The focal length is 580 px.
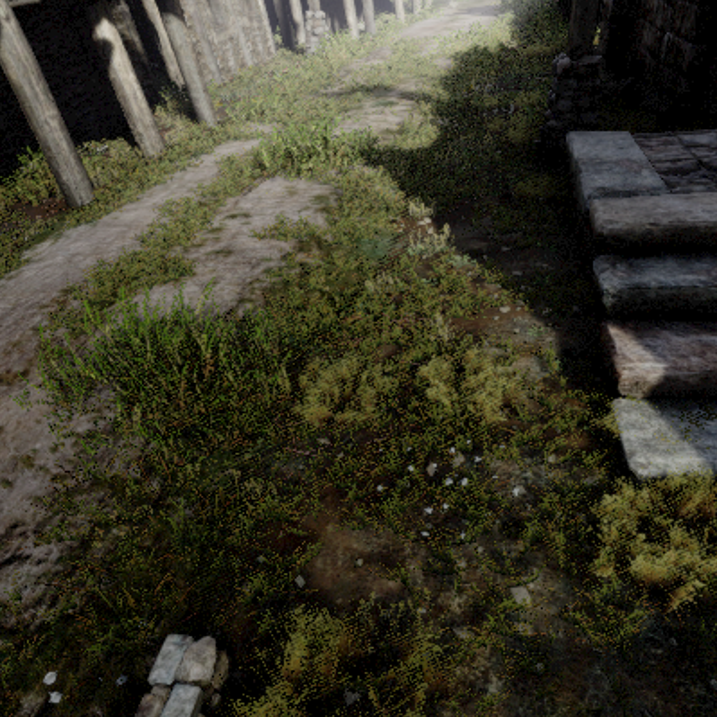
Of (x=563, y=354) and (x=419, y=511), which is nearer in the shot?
(x=419, y=511)

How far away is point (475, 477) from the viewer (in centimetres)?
358

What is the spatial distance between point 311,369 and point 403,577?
211 cm

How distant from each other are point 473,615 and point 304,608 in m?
0.95

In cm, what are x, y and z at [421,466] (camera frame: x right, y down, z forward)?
(43, 75, 384)

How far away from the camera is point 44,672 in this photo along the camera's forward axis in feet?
9.30

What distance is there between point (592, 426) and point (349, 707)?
254cm

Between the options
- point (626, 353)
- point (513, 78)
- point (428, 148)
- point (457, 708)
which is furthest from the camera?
point (513, 78)

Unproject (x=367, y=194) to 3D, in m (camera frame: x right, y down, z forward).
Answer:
(0.13, -2.02, 7.72)

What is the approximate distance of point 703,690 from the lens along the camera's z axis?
2.50m

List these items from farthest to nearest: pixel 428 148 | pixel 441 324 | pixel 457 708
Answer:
pixel 428 148, pixel 441 324, pixel 457 708

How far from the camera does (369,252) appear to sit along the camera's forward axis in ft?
21.6

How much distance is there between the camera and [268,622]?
9.84ft

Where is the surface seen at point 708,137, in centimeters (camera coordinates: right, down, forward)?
(407, -250, 695)

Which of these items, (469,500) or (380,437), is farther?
(380,437)

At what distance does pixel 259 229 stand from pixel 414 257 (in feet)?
6.34

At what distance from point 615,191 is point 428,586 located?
4.25m

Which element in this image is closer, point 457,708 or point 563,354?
point 457,708

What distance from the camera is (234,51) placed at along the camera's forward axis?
61.9 ft

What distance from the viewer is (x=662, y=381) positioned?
3.90m

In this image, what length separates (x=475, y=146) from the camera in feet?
30.9

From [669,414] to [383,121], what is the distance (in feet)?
28.7

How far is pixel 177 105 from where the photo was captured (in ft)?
47.6
